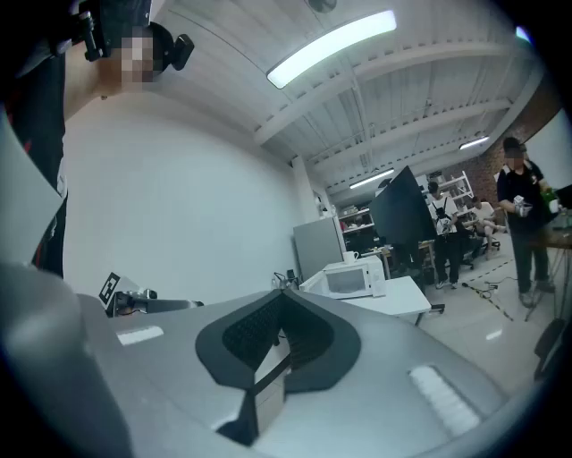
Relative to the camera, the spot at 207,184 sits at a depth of 104 centimeters.
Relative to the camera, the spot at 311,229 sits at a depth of 158 centimeters.
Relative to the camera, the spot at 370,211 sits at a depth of 211 centimeters.
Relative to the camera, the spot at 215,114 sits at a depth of 128 centimeters.
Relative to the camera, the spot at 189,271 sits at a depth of 75 centimeters.
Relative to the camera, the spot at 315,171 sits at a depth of 295 centimeters.
